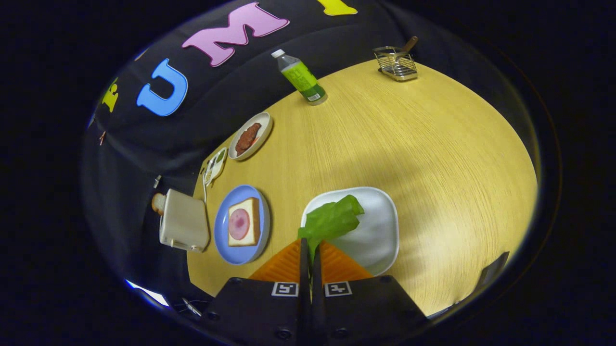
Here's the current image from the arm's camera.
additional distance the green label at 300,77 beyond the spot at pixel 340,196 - 2.7 inches
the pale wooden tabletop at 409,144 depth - 8.6 inches
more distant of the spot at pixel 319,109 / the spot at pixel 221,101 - the spot at pixel 221,101
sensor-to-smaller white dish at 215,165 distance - 22.3 inches
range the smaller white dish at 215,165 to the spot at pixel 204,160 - 12.2 inches
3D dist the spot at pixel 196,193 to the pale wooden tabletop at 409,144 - 33.1 inches
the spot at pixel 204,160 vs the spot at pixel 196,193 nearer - the spot at pixel 196,193
